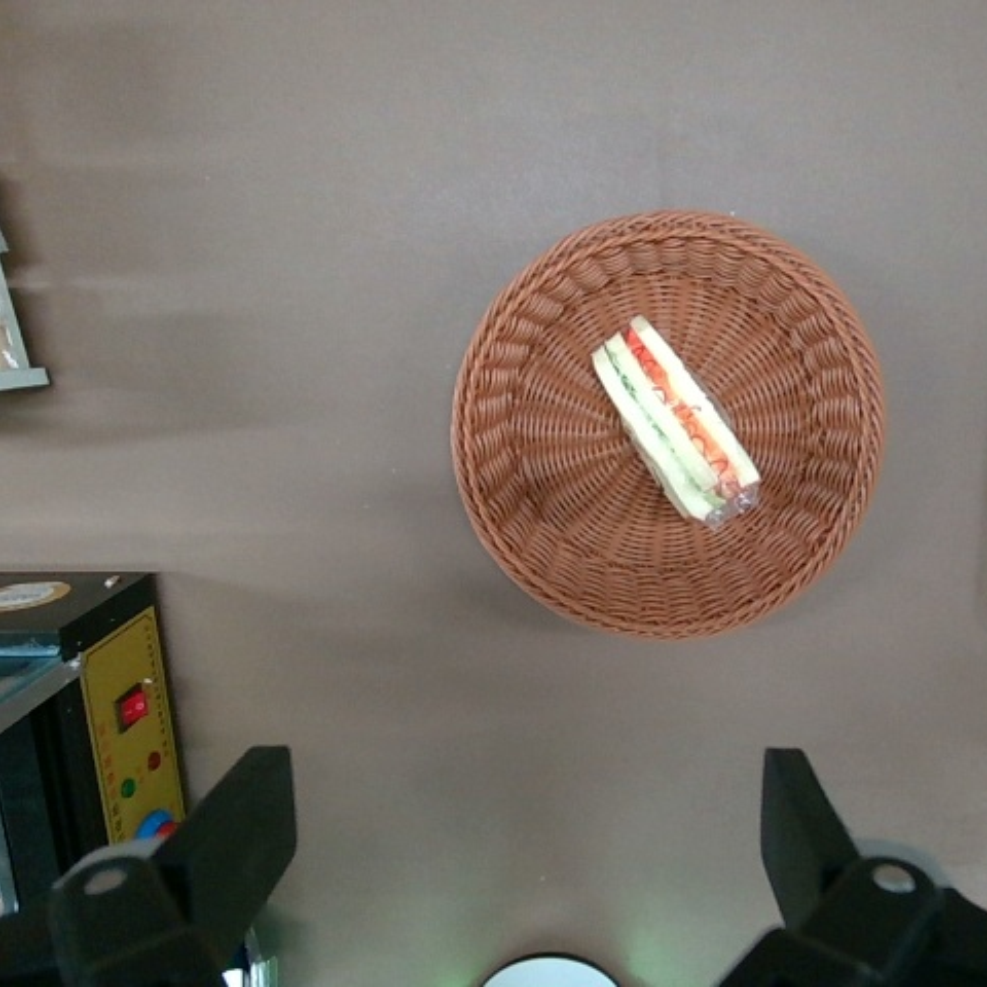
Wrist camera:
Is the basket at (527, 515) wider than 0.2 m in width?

yep

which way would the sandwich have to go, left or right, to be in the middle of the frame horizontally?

left

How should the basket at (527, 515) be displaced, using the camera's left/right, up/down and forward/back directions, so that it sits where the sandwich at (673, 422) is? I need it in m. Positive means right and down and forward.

+0.098, -0.059, -0.090

